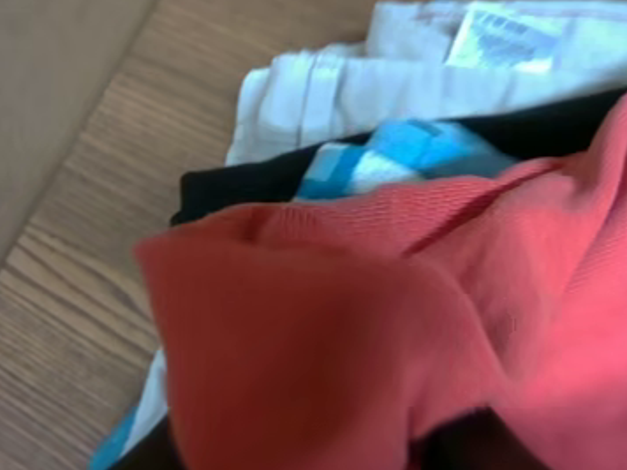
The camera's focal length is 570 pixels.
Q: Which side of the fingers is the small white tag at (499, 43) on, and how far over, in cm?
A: Approximately 6 centimetres to the right.
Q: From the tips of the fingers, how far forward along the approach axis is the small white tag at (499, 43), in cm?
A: 15 centimetres or so.
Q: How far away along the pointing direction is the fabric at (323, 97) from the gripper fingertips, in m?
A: I'd say 0.16 metres.
